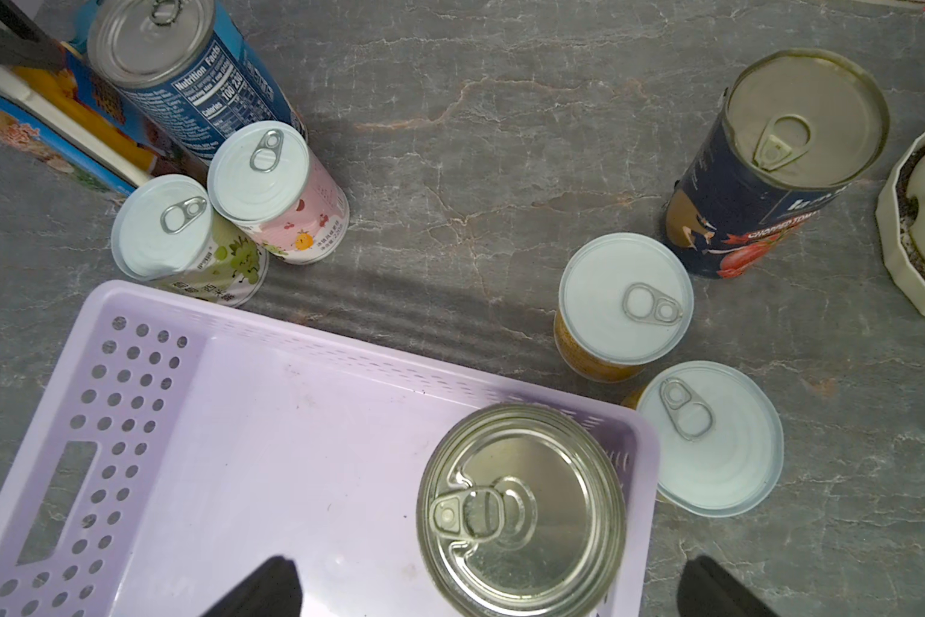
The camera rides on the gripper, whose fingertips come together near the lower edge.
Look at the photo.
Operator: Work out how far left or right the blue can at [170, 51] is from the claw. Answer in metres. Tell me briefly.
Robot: Roughly 0.19 m left for the blue can at [170, 51].
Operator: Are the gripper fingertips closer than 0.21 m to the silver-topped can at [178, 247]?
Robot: No.
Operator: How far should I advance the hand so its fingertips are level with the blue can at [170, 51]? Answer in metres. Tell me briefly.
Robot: 0.23 m along the approach axis.
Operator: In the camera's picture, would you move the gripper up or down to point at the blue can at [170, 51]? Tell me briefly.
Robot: It's up.
